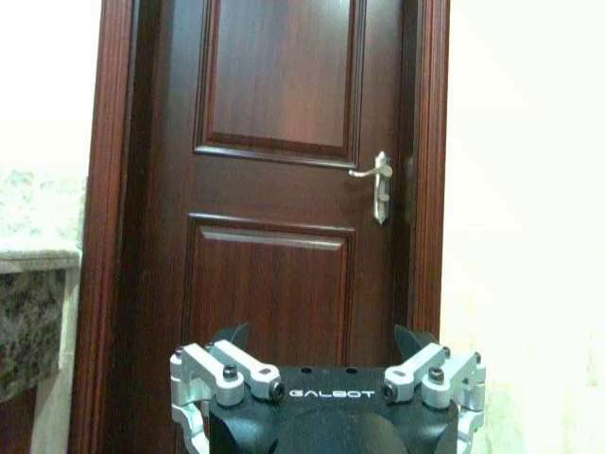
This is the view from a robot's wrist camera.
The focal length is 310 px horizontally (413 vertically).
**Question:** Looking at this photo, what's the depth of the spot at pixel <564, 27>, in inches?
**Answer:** 32.0 inches or so.

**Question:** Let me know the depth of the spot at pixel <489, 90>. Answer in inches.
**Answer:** About 31.0 inches from the camera.

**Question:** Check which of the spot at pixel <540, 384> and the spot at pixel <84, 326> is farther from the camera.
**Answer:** The spot at pixel <540, 384>, by depth.

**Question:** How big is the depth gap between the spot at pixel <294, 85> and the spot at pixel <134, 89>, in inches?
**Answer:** Something like 5.0 inches.

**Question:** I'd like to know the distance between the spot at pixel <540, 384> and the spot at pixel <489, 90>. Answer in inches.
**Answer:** Roughly 22.3 inches.

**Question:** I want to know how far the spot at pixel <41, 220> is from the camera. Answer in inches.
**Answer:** 26.1 inches from the camera.

